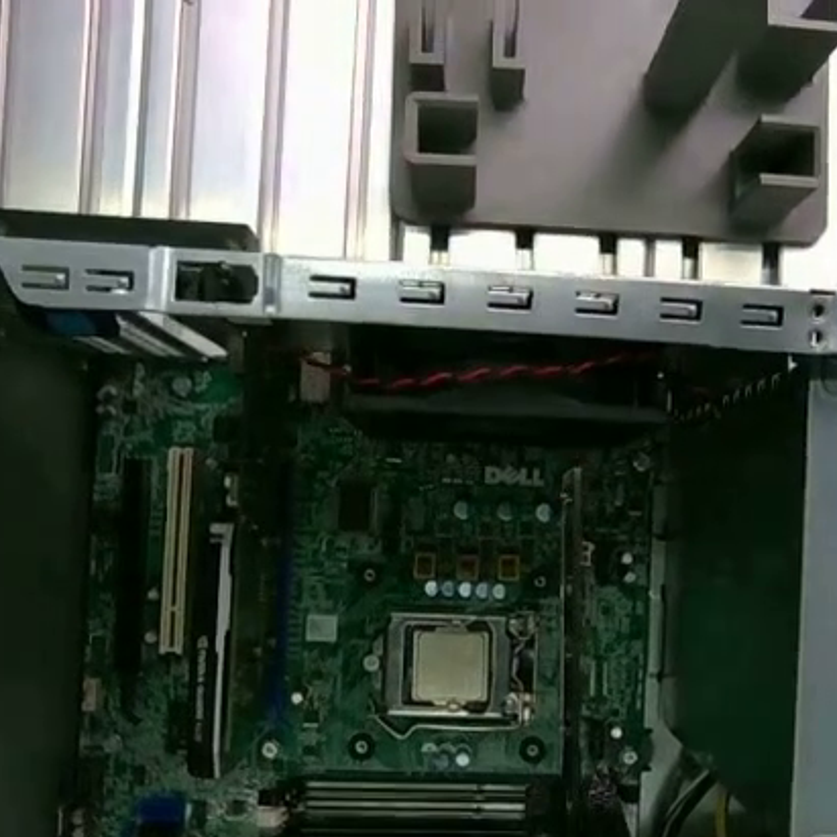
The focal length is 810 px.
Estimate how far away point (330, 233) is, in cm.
36.8
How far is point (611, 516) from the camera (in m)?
0.364
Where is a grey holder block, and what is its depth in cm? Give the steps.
Pixel: (440, 123)
Endpoints: (440, 94), (440, 214)
Span in the image = 214 − 94 = 120 px
True span ≈ 5.2 cm
Depth = focal length × true span / span in the image = 810 × 5.2 / 120 = 35.1 cm
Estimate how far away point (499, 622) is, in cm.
35.4
